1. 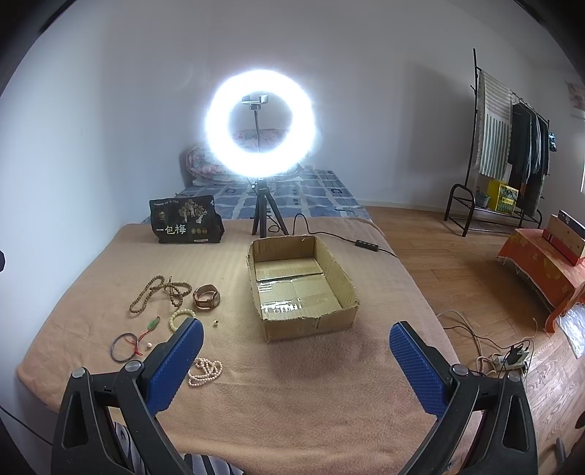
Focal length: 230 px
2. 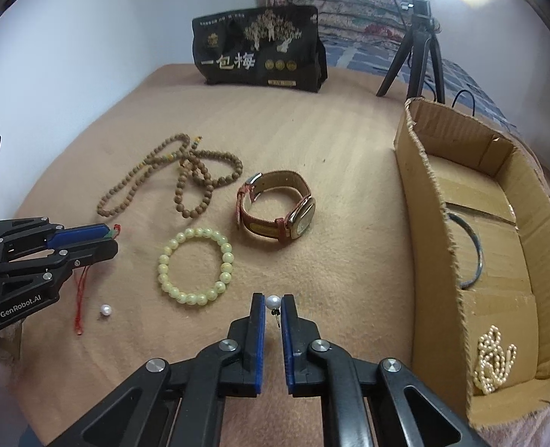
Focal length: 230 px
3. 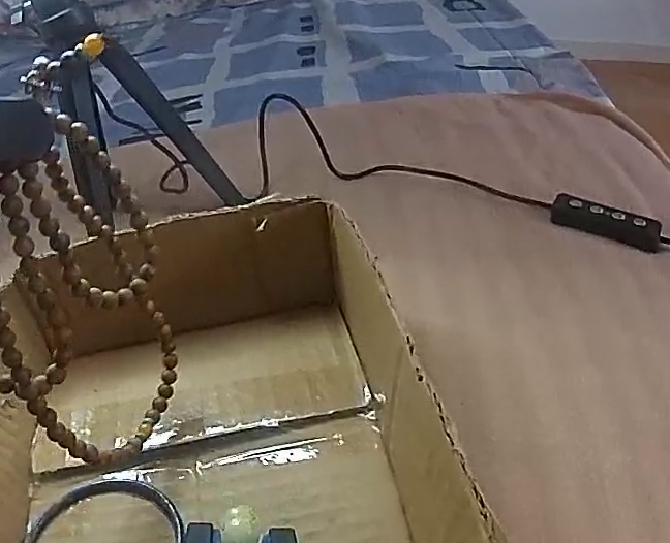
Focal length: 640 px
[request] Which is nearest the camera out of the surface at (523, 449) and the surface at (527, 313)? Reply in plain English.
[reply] The surface at (523, 449) sits closer.
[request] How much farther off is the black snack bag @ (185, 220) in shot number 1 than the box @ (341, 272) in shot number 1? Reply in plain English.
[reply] Just about 0.182 metres.
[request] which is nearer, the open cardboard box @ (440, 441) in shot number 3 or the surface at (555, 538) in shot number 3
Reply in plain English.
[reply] The open cardboard box @ (440, 441) in shot number 3, it seems.
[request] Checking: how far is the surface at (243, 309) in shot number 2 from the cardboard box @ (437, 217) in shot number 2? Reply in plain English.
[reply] Straight line: 0.128 metres.
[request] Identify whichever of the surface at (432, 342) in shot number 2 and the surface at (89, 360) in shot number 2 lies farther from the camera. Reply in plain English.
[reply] Probably the surface at (89, 360) in shot number 2.
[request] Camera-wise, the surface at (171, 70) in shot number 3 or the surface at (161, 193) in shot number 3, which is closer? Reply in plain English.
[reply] I'd say the surface at (161, 193) in shot number 3.
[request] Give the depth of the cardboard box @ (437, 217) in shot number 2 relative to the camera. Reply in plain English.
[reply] Somewhere near 0.104 metres.
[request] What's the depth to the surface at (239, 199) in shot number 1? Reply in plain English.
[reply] I'd say 1.043 metres.
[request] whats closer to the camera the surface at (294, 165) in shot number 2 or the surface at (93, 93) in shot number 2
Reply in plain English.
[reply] The surface at (294, 165) in shot number 2 is closest.
